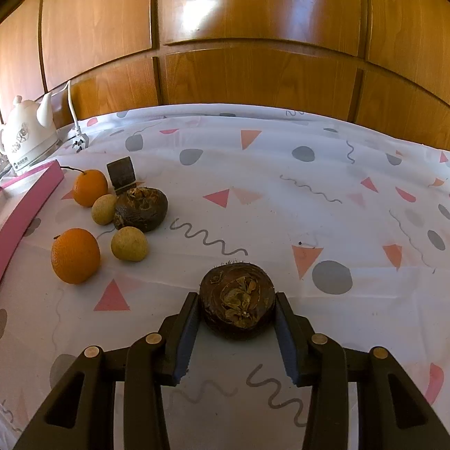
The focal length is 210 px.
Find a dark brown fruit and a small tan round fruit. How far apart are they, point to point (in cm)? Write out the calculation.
Dark brown fruit: pixel (237, 293), depth ≈ 10.5 cm
Small tan round fruit: pixel (129, 244), depth ≈ 13.2 cm
Gap in the image plane ≈ 7.6 cm
Depth gap = 13.2 − 10.5 = 2.7 cm
Straight-line distance = √(gap in the image plane² + depth gap²) = √(7.6² + 2.7²) = 8.1 cm
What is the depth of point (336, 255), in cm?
14.7
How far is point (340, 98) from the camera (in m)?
0.301
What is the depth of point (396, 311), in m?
0.113
